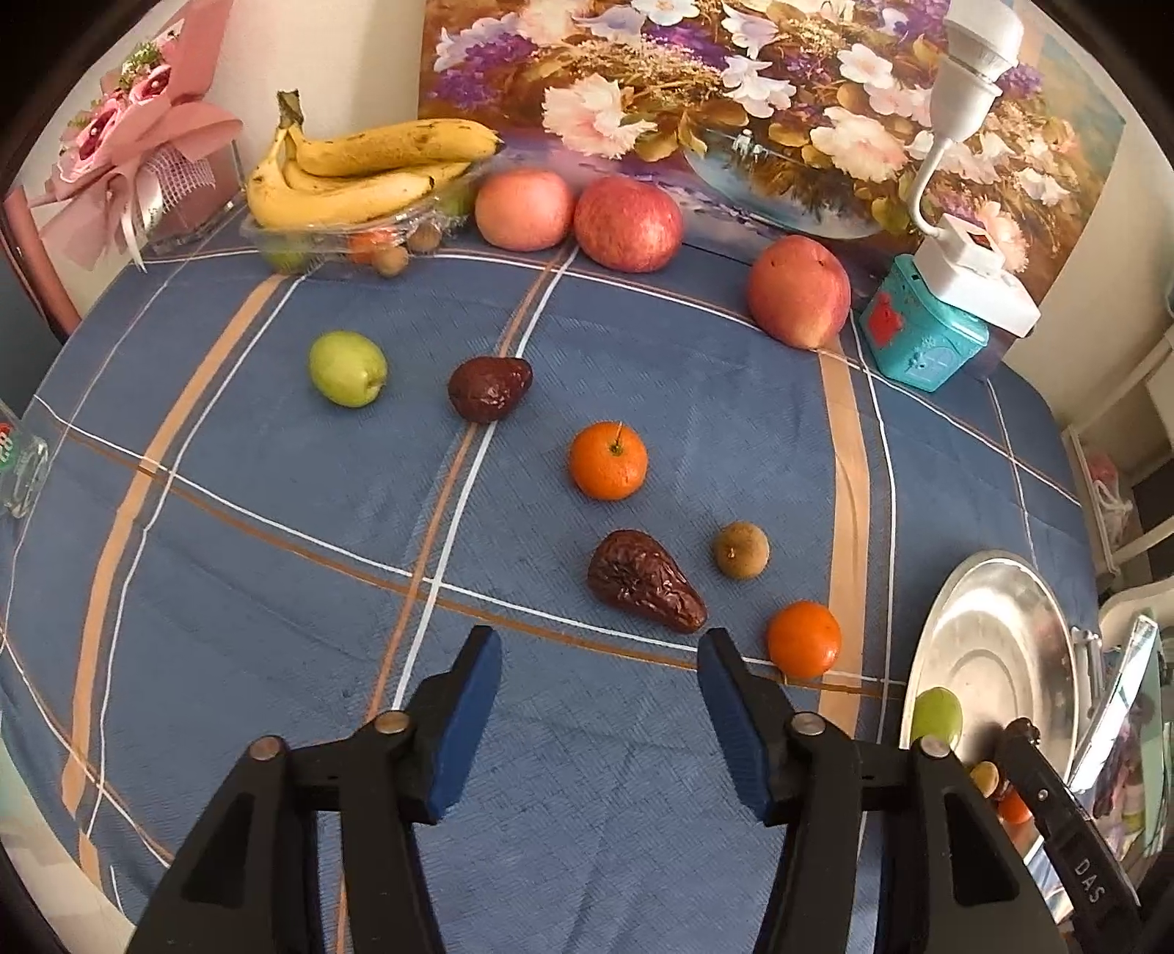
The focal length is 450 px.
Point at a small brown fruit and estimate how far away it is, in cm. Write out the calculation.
Pixel: (739, 548)
Edge pixels: (712, 550), (769, 550)
Span in the image = 769 - 712 = 57 px
Actual span ≈ 2.6 cm
Depth = focal length · actual span / span in the image = 450 · 2.6 / 57 = 20.5 cm
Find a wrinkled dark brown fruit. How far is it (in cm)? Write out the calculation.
Pixel: (633, 574)
Edge pixels: (593, 555), (699, 596)
Span in the image = √((699 - 593)² + (596 - 555)²) = 114 px
Actual span ≈ 4.8 cm
Depth = focal length · actual span / span in the image = 450 · 4.8 / 114 = 18.9 cm
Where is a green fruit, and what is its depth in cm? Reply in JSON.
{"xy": [348, 365], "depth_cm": 20.0}
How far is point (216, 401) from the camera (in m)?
0.212
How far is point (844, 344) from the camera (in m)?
0.299
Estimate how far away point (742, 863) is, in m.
0.154
